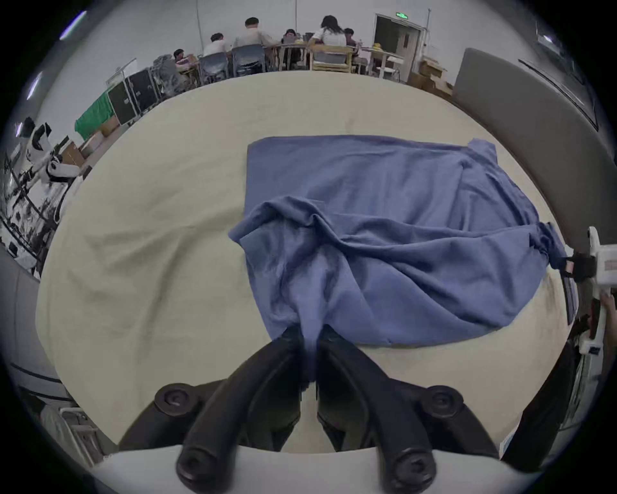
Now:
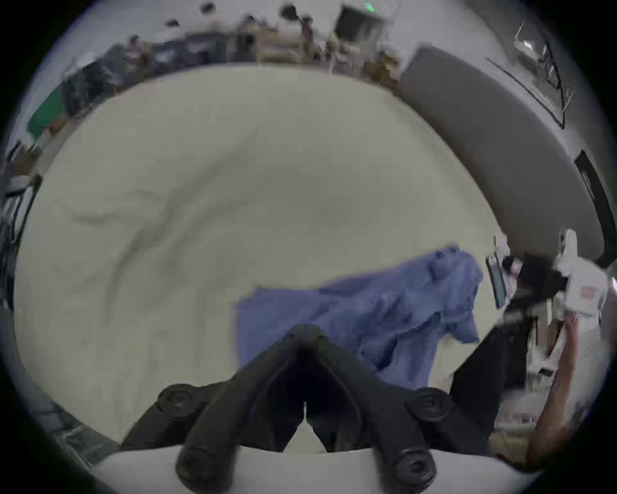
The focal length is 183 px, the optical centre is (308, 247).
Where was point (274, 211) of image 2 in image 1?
[394, 197]
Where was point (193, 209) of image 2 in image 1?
[297, 184]
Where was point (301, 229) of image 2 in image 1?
[425, 218]
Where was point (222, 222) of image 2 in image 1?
[338, 201]
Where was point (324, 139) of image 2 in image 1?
[414, 137]
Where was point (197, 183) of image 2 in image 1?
[296, 160]
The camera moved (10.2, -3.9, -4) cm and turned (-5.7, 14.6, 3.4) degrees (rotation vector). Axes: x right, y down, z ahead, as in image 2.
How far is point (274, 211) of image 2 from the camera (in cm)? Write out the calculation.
Same point in image 1: (394, 197)
Lens distortion: too large to triangulate
Depth by eye ≈ 26.8 cm
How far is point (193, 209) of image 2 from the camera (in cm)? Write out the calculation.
Same point in image 1: (297, 184)
Lens distortion: too large to triangulate
Depth by eye ≈ 23.9 cm
